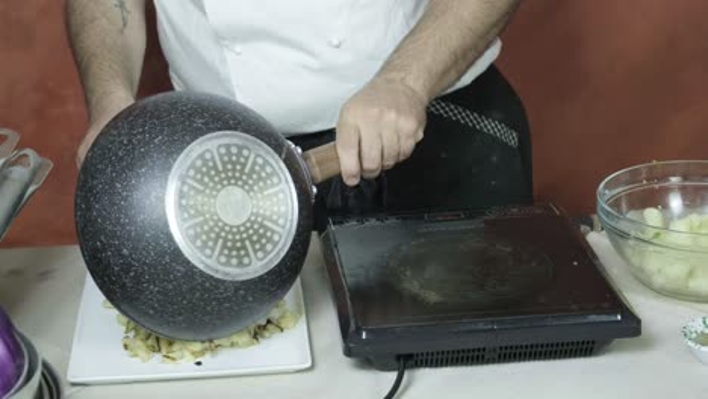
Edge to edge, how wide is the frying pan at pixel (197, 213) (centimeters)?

25.6 cm or so.

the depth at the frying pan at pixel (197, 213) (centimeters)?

Close to 163.6 cm.

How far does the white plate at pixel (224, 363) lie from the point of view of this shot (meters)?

1.764 m or so.

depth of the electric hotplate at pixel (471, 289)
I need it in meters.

Around 1.794 m.

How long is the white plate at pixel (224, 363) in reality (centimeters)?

close to 26.2 cm

